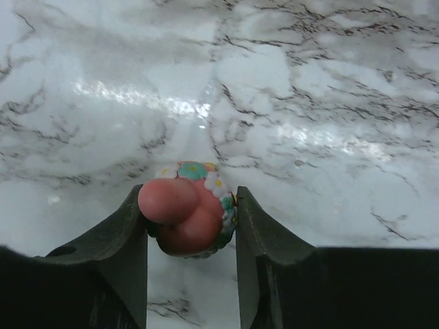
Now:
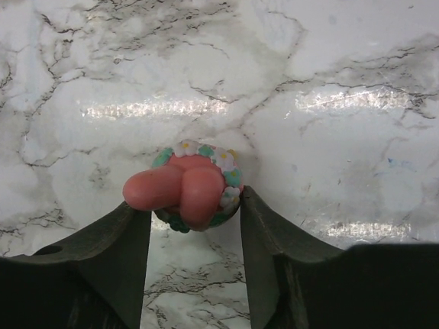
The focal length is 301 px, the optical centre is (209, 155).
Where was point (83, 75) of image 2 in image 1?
[255, 166]
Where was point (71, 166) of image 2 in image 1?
hidden
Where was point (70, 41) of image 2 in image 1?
[249, 125]
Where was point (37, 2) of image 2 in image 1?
[221, 70]
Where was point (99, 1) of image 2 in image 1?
[295, 94]
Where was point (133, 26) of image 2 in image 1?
[326, 132]
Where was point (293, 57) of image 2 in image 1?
out of view
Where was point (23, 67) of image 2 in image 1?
[182, 134]
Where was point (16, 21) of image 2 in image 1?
[188, 81]
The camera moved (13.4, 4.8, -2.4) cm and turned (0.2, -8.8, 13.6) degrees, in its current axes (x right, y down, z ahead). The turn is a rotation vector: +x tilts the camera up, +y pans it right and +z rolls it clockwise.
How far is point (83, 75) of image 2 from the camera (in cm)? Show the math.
Same point in image 1: (255, 166)
Lens distortion: small
Without the rotation = (255, 166) rotated by (-0.2, 8.8, -13.6) degrees = (305, 150)
Disparity in x = 305 − 83 = 222 px
Pixels from centre = 305 − 209 = 96 px
Depth = (focal length × move right − pixels from centre × move ahead) / disparity = (301 × 13.4 − 96 × (-2.4)) / 222 = (4033.4 − (-230.4)) / 222 = 4263.8 / 222 = 19.2 cm
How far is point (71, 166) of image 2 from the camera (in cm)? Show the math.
Same point in image 1: hidden, so can't triangulate
Estimated depth ≈ 19.5 cm
